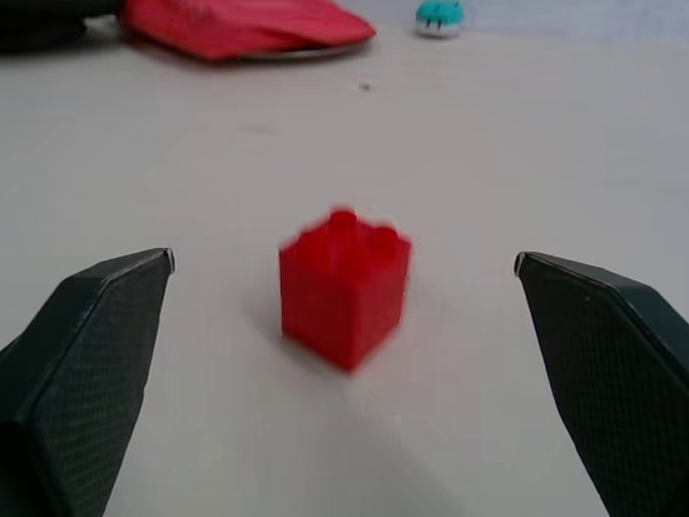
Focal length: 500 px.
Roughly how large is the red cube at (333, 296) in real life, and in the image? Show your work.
Real span ≈ 5.0 cm
Edge pixels: (303, 345), (379, 223)
Apparent span = √((379 - 303)² + (345 - 223)²) = 144 px
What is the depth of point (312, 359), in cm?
17.0
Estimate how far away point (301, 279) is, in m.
0.162
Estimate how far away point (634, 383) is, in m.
0.065
